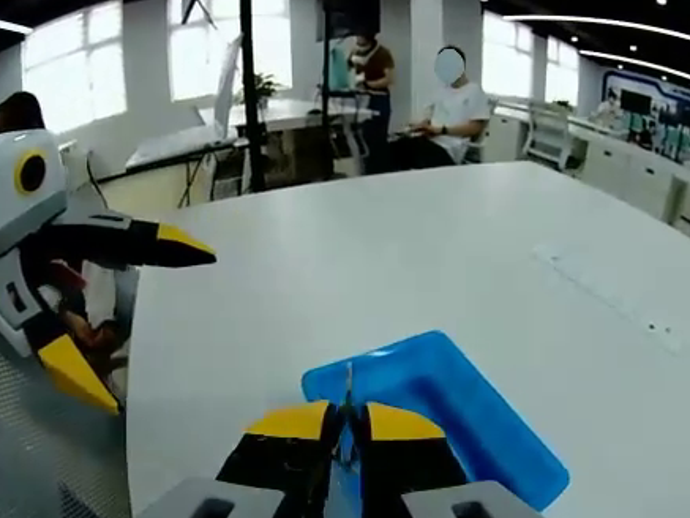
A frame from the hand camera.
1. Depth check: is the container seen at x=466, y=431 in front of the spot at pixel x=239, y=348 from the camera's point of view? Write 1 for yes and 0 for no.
1
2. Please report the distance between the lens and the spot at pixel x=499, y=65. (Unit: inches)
169.8
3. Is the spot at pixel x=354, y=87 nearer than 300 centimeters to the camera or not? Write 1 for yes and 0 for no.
1
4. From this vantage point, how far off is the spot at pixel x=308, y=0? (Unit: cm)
336.1
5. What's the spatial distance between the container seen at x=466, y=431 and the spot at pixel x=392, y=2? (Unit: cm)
500.9
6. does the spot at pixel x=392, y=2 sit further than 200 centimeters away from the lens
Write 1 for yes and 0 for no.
1
